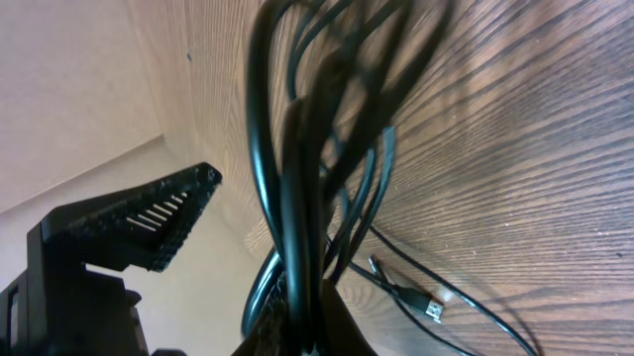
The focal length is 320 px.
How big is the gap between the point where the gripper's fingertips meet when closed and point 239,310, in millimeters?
879

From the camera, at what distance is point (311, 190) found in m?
0.08

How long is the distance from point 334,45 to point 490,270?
18.5 cm

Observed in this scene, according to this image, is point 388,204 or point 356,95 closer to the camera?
point 356,95

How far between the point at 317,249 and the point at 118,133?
0.84m

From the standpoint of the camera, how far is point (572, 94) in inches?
4.97

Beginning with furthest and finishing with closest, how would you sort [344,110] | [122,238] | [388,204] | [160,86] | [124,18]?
[160,86] → [124,18] → [388,204] → [344,110] → [122,238]

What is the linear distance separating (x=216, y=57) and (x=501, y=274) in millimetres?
334

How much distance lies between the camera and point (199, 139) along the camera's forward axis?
0.62 meters

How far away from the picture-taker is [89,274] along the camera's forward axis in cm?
15.5

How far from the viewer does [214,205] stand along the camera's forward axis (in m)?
0.92

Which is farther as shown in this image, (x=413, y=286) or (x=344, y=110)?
(x=413, y=286)

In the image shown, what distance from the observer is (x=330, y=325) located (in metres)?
0.07

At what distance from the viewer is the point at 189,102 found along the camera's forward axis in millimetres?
525

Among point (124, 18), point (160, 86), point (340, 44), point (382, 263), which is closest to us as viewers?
point (340, 44)

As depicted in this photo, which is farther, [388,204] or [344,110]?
[388,204]

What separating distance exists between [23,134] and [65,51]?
0.662ft

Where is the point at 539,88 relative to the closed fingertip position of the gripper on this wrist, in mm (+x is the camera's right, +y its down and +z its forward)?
(95, -72, 39)

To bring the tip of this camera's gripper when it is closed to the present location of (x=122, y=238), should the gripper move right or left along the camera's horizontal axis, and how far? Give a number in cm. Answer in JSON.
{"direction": "left", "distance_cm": 9.8}

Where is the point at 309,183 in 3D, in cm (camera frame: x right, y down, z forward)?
(-0.1, 0.2, 8.1)

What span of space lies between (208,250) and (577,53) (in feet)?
3.00

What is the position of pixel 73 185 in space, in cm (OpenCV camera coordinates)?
(-64.6, 2.5, 85.6)

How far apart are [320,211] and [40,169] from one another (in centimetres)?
84.2

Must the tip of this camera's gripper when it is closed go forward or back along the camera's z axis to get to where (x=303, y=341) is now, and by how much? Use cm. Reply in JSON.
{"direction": "back", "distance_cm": 2.4}

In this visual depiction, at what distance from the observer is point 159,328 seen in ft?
2.64

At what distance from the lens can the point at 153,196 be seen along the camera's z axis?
157 millimetres

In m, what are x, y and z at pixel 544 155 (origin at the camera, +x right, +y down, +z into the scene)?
(0.107, -0.009, 0.148)
